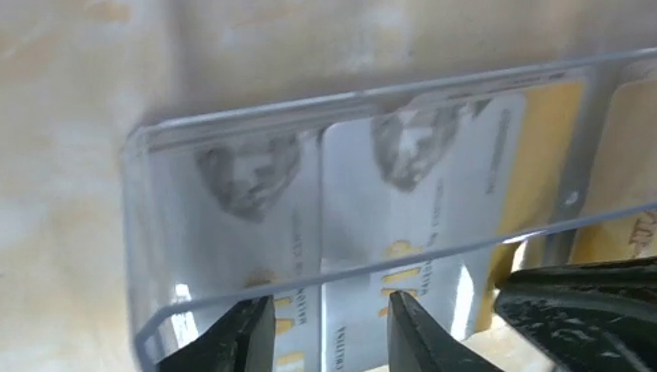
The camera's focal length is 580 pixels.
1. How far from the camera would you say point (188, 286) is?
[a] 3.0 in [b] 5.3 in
b
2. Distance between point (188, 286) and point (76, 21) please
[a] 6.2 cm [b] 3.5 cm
a
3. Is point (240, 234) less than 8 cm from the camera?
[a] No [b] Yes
a
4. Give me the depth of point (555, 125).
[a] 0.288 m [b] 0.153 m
b
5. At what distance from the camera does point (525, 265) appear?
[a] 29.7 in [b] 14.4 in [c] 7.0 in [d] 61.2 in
c
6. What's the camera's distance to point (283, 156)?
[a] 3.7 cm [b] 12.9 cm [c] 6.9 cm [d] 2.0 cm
b
